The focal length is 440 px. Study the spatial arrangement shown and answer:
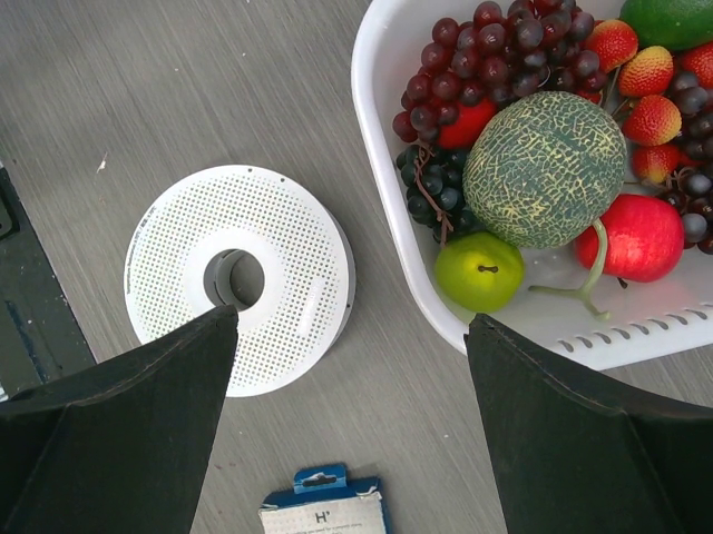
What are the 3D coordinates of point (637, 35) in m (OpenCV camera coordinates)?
(0.223, -0.185, 0.345)

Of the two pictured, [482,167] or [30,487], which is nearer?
[30,487]

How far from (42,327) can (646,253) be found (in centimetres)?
57.6

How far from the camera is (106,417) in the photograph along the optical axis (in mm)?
73

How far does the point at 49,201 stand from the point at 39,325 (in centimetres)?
13.2

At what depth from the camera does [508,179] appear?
31.0 cm

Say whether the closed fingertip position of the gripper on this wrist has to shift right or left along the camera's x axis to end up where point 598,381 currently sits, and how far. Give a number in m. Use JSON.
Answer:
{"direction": "right", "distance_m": 0.051}

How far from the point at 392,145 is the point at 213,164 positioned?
7.64 inches

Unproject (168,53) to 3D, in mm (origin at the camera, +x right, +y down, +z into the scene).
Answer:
(-198, -222, 451)

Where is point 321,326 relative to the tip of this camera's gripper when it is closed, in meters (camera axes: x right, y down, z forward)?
(-0.028, 0.032, 0.216)

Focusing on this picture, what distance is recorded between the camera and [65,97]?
460 mm

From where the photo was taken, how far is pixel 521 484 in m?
0.10

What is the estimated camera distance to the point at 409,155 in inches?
14.07

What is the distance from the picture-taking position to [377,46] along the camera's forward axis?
0.29 meters

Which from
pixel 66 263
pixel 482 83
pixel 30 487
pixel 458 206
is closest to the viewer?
pixel 30 487

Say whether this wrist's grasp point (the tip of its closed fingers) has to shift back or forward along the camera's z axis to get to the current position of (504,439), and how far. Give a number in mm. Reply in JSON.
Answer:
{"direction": "back", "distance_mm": 37}

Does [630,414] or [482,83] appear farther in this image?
[482,83]

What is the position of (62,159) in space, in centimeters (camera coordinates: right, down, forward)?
(-31.4, -11.4, 46.0)

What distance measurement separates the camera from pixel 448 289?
0.35m

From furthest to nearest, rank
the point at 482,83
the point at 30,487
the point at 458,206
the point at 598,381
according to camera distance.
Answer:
the point at 458,206 > the point at 482,83 > the point at 598,381 > the point at 30,487

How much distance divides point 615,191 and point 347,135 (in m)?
0.24

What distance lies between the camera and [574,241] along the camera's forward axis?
0.38 meters

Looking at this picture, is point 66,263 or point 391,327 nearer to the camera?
point 391,327

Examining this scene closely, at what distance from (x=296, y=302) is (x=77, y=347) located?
265mm

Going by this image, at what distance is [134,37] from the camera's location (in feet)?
1.49

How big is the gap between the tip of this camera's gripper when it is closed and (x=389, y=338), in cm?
28.4

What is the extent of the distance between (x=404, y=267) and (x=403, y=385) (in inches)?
7.16
